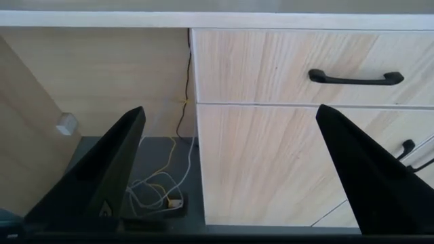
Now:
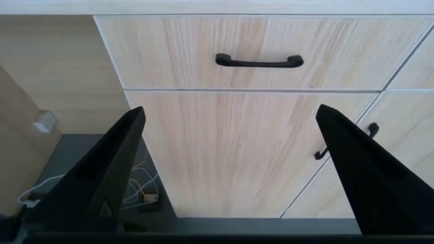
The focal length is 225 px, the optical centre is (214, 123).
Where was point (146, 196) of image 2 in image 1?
[170, 201]
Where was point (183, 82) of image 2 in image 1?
[263, 97]
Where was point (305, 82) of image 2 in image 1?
[392, 98]
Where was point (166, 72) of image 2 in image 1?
[250, 87]
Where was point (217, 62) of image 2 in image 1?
[310, 78]
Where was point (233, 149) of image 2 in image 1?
[287, 161]
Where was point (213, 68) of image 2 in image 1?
[301, 83]
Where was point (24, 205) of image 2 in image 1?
hidden
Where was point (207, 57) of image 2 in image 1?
[299, 73]
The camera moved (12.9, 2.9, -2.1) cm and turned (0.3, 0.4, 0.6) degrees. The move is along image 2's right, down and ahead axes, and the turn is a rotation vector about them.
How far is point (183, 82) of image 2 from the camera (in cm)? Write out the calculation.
Match in image 1: (263, 97)
Lens distortion: small
With the camera's turn undone = (263, 97) rotated by (-0.3, -0.4, -0.6) degrees = (261, 98)
Parallax in x = 261 - 183 = 78 px
Pixels from centre = 261 - 214 = 47 px
Depth = (focal length × move right - pixels from centre × move ahead) / parallax = (225 × 12.9 - 47 × (-2.1)) / 78 = (2902.5 - (-98.7)) / 78 = 3001.2 / 78 = 38.5 cm
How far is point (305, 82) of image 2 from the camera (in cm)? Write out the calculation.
Match in image 1: (392, 98)
Lens distortion: small
With the camera's turn undone = (392, 98) rotated by (-0.3, -0.4, -0.6) degrees = (389, 97)
Parallax in x = 389 - 305 = 84 px
Pixels from centre = 389 - 214 = 175 px
Depth = (focal length × move right - pixels from centre × move ahead) / parallax = (225 × 12.9 - 175 × (-2.1)) / 84 = (2902.5 - (-367.5)) / 84 = 3270 / 84 = 38.9 cm
